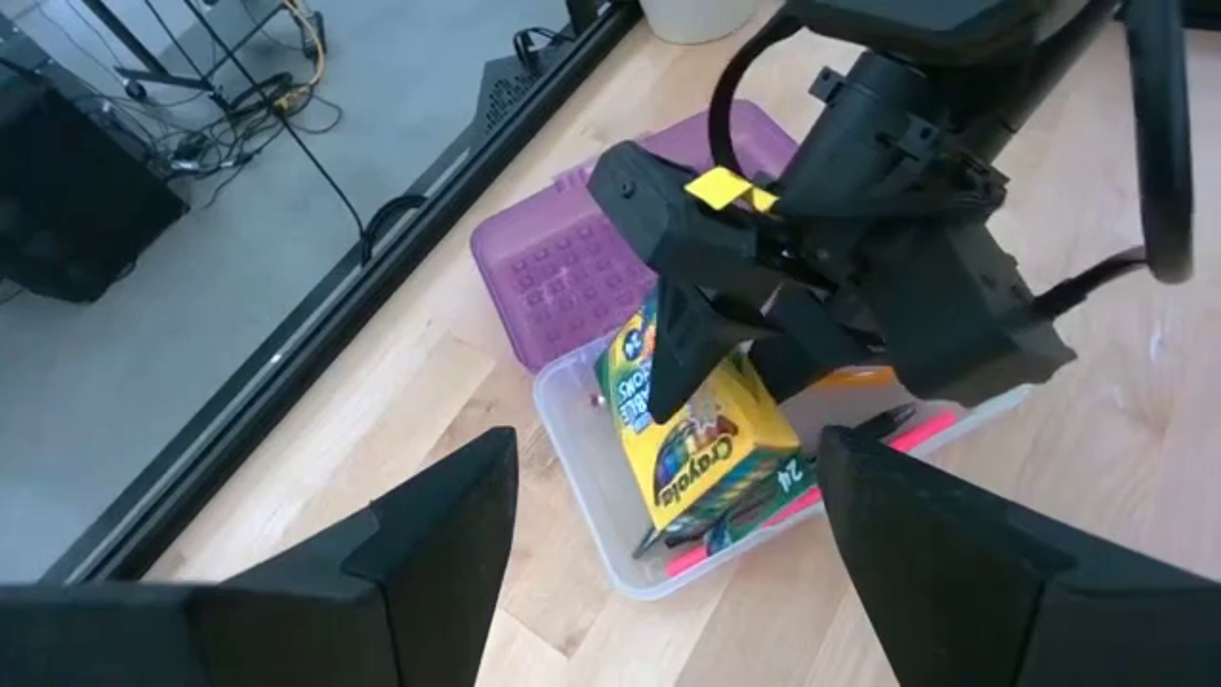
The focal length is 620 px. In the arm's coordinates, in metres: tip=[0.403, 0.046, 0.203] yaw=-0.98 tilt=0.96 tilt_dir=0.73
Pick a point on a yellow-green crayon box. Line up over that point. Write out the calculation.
Yellow-green crayon box: at (683, 451)
Where the gripper would land: (730, 648)
Gap right in the image ~ -0.010 m
Gap up in the image ~ 0.072 m
Image right, in the arm's axes = (cos(yaw), sin(yaw)) = (cos(-0.98), sin(-0.98)) = (0.557, -0.830)
Image up, in the arm's axes = (-sin(yaw), cos(yaw)) = (0.830, 0.557)
Move = gap right * image right + gap up * image up = -0.010 * (0.557, -0.830) + 0.072 * (0.830, 0.557) = (0.054, 0.048) m
Target = tip + move = (0.403, 0.046) + (0.054, 0.048) = (0.457, 0.094) m
Distance to move = sqrt(0.054**2 + 0.048**2) = 0.072 m
Lined up before the move (within 0.02 m)? 0.072 >= 0.02, so no
